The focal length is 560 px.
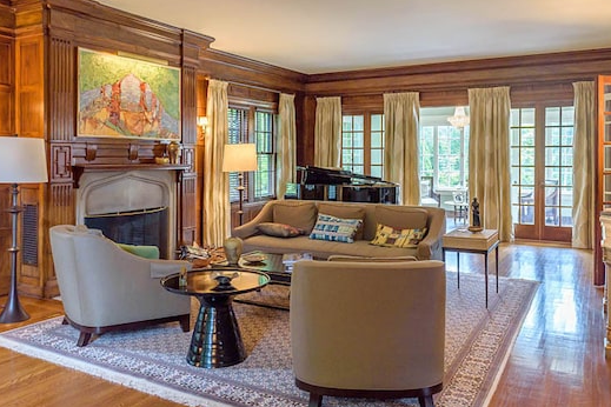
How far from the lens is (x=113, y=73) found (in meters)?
5.97

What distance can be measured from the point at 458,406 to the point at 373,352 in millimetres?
658

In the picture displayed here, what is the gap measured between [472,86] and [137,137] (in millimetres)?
5636

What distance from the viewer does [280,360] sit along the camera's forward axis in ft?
12.2

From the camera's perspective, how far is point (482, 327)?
14.8 ft

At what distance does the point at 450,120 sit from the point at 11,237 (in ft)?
27.0

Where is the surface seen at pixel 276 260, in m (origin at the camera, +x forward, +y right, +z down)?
(5.04, -0.27, 0.51)

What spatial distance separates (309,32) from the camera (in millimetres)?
6996

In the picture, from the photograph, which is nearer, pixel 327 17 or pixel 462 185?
pixel 327 17

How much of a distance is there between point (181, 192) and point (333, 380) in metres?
4.68

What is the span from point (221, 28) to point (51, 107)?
7.82 feet

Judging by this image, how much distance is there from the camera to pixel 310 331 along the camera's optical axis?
2.86m

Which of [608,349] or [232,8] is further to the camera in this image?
[232,8]

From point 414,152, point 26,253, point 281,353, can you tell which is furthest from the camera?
point 414,152

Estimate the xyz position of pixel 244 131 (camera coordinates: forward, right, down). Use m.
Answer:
(9.12, -1.00, -1.18)

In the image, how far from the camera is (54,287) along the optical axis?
544 centimetres

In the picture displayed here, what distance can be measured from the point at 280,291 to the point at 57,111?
2.82 meters

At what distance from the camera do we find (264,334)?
427cm

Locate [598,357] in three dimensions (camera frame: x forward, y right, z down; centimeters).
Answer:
(391, 200, 105)

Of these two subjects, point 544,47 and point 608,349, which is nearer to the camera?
point 608,349

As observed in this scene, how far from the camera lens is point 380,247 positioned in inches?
224

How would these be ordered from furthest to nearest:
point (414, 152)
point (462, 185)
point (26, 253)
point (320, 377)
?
1. point (462, 185)
2. point (414, 152)
3. point (26, 253)
4. point (320, 377)

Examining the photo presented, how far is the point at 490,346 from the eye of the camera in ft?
13.4
